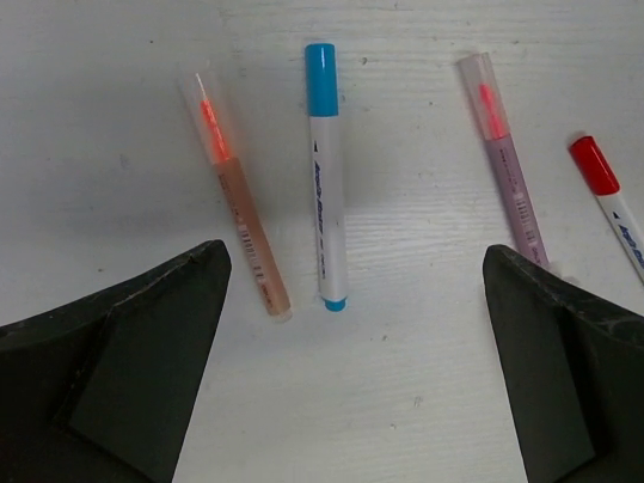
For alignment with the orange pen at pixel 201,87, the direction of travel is left.
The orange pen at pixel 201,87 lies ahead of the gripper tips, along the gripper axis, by 0.08 m.
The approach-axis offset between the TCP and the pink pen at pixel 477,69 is 0.10 m.
